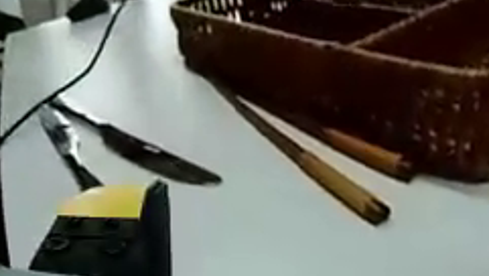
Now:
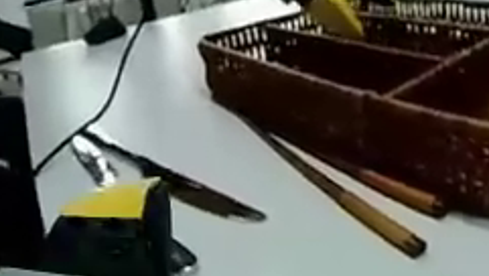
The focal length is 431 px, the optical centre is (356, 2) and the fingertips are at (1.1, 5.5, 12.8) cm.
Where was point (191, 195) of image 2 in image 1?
[149, 161]
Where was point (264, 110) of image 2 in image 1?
[232, 72]
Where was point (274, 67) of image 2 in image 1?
[242, 26]
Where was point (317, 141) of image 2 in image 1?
[282, 100]
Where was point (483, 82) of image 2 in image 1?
[461, 37]
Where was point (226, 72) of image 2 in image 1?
[198, 35]
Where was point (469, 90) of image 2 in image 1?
[444, 45]
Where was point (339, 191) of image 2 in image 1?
[299, 152]
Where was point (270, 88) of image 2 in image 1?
[239, 48]
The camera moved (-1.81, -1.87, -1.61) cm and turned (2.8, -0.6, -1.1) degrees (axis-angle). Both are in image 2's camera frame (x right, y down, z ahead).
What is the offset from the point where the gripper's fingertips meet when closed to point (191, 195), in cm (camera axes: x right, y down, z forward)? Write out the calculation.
Match in image 1: (149, 161)
Lens distortion: too large to triangulate
Estimated depth ≈ 22.8 cm
Right of the camera ≈ -10.1 cm
Down from the camera ≈ 11.8 cm
From the fingertips = (right, down, depth) - fingertips = (-10.1, 11.8, 22.8) - (1.1, 5.5, 12.8) = (-11.2, 6.3, 10.0) cm
Would the fingertips close on that exact spot? no
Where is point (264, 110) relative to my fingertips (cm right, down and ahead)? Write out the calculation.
Match in image 1: (232, 72)
Lens distortion: small
With the camera's turn undone = (232, 72) rotated by (-2.8, 0.6, 1.1) degrees = (234, 91)
Parallax in x = 234 - 264 = -30 px
Pixels from centre = 234 - 356 = -122 px
Depth = (focal length × move right - pixels from centre × move ahead) / parallax = (431 × (-1.81) - (-122) × (-1.61)) / (-30) = (-780.11 - 196.42) / (-30) = -976.53 / (-30) = 32.6 cm
Right of the camera ≈ -7.2 cm
Down from the camera ≈ 8.5 cm
From the fingertips = (right, down, depth) - fingertips = (-7.2, 8.5, 32.6) - (1.1, 5.5, 12.8) = (-8.3, 3.0, 19.8) cm
Would the fingertips close on that exact spot? no
